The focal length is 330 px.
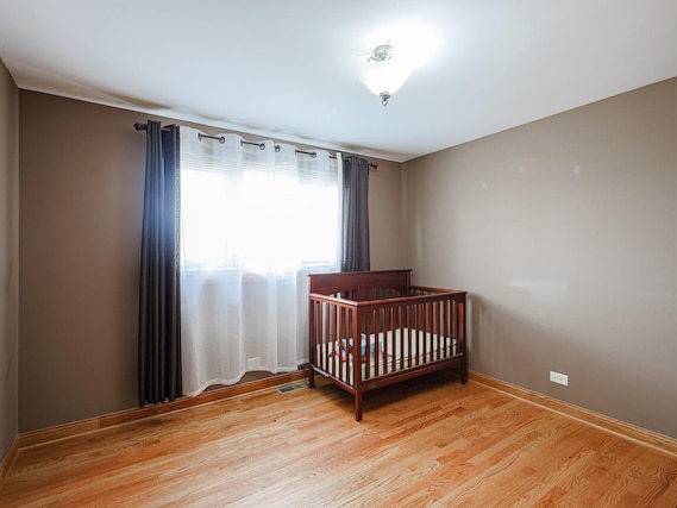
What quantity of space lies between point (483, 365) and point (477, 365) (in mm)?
64

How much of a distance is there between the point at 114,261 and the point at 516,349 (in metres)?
3.31

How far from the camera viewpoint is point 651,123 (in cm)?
223

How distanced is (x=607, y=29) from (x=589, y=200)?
1.23m

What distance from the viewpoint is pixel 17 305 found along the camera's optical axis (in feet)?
6.50

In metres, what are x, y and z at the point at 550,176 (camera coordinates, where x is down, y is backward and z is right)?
(-0.62, -2.72, 1.68)

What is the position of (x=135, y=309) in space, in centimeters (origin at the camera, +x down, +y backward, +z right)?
(42, -237, -152)

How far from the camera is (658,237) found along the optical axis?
221 centimetres

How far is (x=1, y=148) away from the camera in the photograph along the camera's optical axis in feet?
5.71

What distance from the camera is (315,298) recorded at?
9.74ft

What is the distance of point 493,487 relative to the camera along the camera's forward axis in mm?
1786

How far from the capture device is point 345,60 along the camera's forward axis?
72.2 inches

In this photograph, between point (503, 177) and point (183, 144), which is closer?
point (183, 144)

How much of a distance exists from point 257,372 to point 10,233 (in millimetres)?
2034

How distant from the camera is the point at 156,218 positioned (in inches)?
91.8

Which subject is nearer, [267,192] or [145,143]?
[145,143]

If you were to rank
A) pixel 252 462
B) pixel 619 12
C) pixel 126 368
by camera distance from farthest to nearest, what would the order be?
pixel 126 368 > pixel 252 462 > pixel 619 12

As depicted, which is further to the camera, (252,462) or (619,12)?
(252,462)

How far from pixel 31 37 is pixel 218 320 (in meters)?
2.05

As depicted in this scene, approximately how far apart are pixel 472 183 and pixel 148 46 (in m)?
2.82

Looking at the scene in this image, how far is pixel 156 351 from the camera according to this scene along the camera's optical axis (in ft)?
7.58

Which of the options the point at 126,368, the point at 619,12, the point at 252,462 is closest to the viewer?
the point at 619,12

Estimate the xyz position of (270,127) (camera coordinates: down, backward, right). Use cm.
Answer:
(-109, -282, -59)
